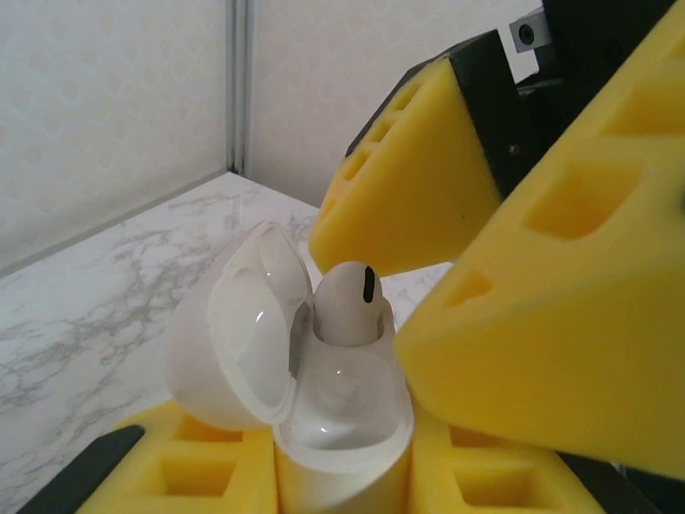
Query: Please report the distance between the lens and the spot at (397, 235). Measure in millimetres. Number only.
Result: 113
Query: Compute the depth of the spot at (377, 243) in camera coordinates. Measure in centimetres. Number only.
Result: 11.2
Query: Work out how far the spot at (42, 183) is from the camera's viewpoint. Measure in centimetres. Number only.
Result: 54.4
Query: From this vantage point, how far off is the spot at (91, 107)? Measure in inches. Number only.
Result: 22.1
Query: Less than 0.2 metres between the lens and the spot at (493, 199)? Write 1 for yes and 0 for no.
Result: 1
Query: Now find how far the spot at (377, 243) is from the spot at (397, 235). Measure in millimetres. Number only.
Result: 6
